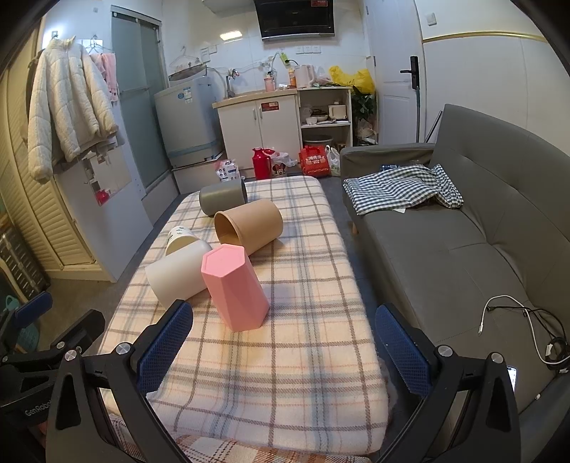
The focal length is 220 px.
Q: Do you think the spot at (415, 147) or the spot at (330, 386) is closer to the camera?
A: The spot at (330, 386).
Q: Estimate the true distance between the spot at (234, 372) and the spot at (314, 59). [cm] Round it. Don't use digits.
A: Two hundred forty-nine centimetres.
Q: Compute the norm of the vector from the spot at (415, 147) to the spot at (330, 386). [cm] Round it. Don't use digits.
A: One hundred twenty centimetres.
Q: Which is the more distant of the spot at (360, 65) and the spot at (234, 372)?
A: The spot at (360, 65).
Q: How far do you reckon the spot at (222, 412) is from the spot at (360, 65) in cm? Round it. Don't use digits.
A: Two hundred sixty-three centimetres.
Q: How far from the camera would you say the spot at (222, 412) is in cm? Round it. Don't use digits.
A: Seventeen centimetres.
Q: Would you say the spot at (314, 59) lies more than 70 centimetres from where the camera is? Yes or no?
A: Yes.
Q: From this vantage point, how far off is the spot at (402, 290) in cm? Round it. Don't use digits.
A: Fifty-two centimetres.
